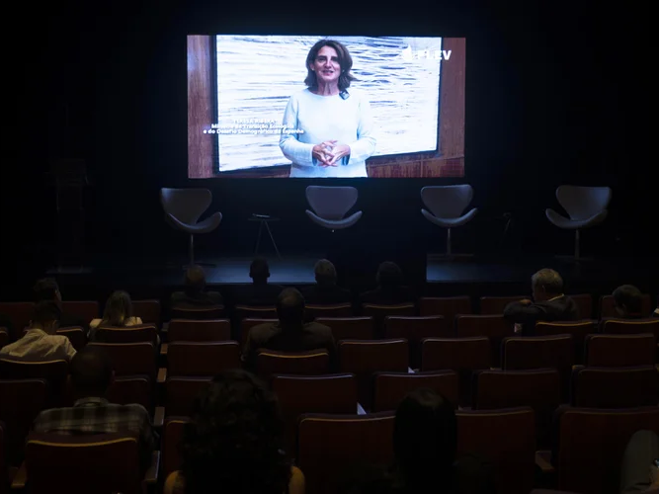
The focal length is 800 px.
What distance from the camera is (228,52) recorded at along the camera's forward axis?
32.0ft

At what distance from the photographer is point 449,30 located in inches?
398

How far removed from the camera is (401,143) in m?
10.00

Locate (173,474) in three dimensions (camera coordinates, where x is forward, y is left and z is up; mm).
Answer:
(2142, 414, -605)

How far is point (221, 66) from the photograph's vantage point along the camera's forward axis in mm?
9776

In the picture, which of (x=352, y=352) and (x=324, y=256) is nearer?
(x=352, y=352)

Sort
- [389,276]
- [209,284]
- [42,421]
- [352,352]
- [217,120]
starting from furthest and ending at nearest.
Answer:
[217,120]
[209,284]
[389,276]
[352,352]
[42,421]

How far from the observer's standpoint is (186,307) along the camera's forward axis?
583 centimetres

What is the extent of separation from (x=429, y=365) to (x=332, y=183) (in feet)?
20.5

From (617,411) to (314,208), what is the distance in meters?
7.31

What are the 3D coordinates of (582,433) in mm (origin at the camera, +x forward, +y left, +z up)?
(2860, -902, -664)

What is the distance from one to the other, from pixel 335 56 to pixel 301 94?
24.2 inches

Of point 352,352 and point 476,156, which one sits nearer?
point 352,352

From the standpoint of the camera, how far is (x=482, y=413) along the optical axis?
2837 mm

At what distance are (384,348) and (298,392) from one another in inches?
38.1

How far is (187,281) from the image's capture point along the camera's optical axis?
5.85 meters

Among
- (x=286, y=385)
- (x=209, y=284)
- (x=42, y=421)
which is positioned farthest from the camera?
(x=209, y=284)

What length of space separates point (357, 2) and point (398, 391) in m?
7.51

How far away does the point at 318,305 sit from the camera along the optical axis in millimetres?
5966

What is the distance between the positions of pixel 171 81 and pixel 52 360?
262 inches

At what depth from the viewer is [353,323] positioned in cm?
493

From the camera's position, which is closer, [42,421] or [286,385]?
[42,421]

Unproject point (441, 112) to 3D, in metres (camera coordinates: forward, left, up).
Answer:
(9.99, -1.39, 1.68)
